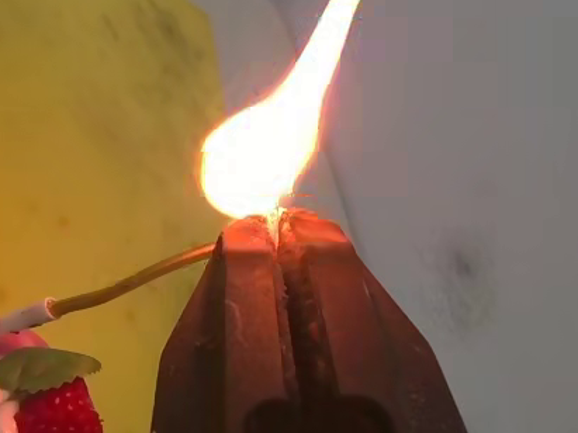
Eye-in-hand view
Please identify which of point (42, 139) and point (280, 343) is nearest the camera.
Answer:
It's point (280, 343).
how far is point (519, 360) from point (42, 139) in real life
Answer:
Close to 0.522 metres.
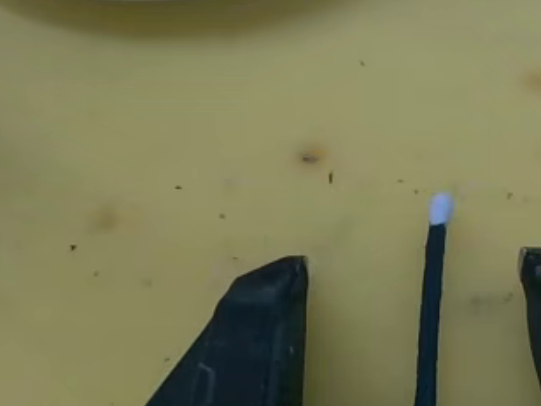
Please identify which of point (70, 2) and point (398, 403) is nearest the camera.
Answer:
It's point (398, 403).
how far is point (400, 244) from point (70, 2) in real life
Answer:
Close to 0.098 metres.
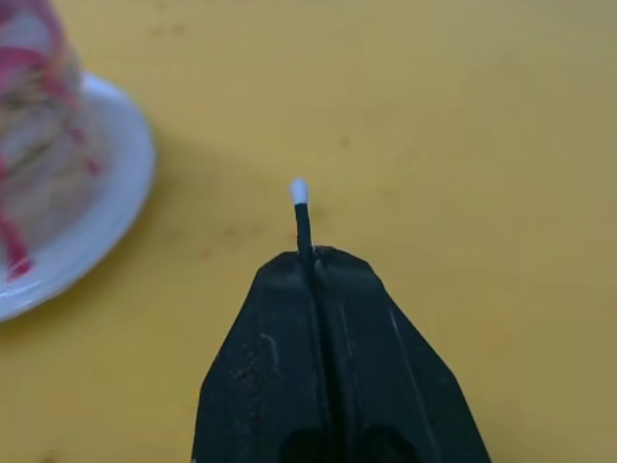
Please identify which of point (293, 372) and point (162, 129) is nearest the camera.
Answer:
It's point (293, 372).
how far is point (184, 229) from point (324, 418) in real life
Answer:
Close to 0.130 metres.
